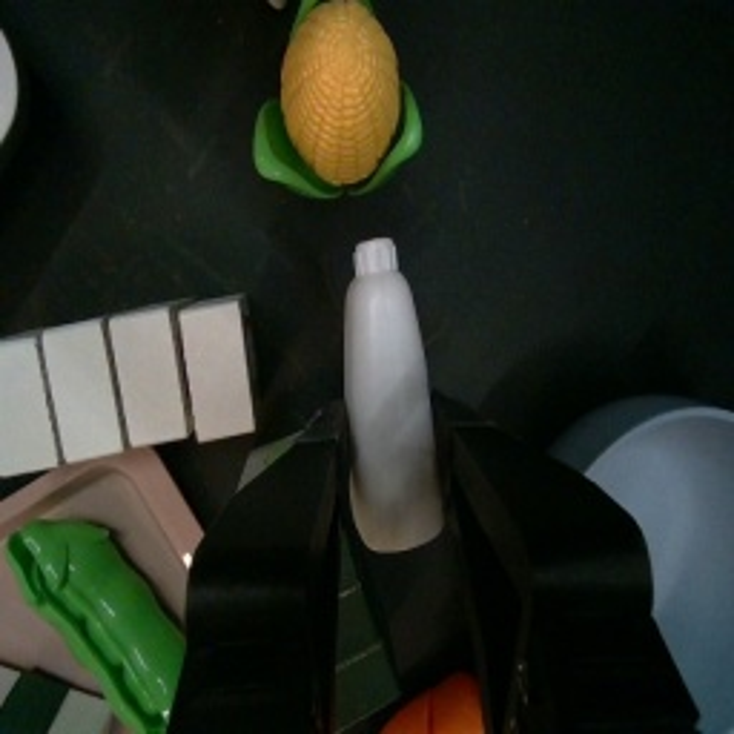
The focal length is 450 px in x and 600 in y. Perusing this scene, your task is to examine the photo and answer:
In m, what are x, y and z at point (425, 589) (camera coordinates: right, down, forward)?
(0.029, 0.086, 0.229)

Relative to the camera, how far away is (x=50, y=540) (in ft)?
0.630

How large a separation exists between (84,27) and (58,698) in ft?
0.735

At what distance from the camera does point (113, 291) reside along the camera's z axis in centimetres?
19.6

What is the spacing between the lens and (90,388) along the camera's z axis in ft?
0.564

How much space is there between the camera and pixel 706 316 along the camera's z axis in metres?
0.225

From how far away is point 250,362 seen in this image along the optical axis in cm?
19.0

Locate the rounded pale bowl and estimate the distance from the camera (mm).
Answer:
(666, 503), 228 mm

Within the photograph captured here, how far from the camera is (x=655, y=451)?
219mm

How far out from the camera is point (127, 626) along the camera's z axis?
7.62 inches

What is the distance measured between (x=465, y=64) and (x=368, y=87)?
0.238 feet

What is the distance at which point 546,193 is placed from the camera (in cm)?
20.9

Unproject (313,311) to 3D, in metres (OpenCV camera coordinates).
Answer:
(-0.025, -0.018, 0.205)

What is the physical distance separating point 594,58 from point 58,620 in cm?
30.0
